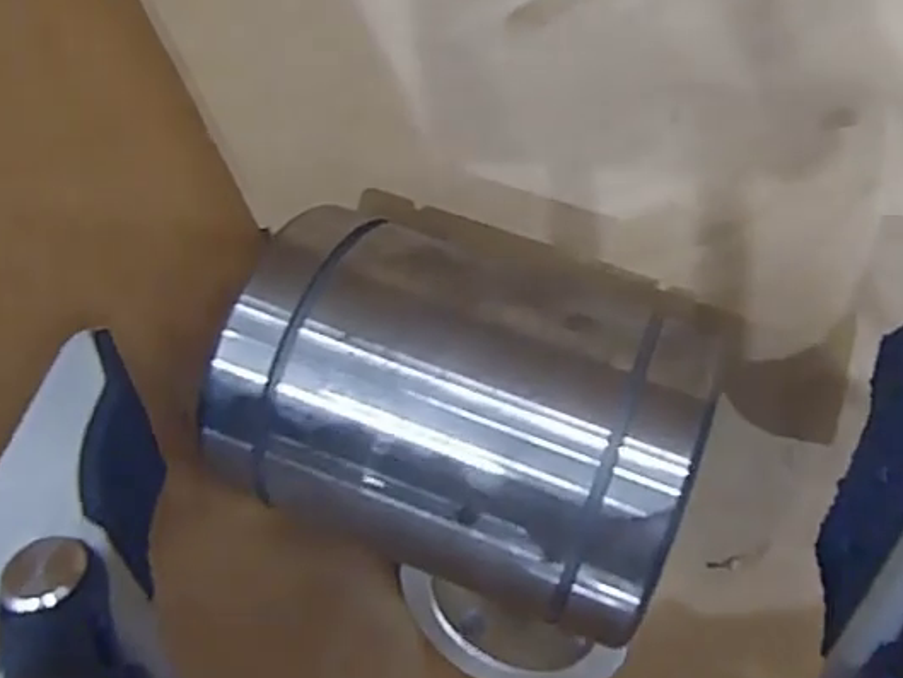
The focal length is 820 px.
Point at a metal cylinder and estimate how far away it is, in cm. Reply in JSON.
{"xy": [509, 420], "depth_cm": 10.7}
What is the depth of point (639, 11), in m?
0.121
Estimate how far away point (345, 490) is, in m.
0.114
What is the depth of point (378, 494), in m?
0.113
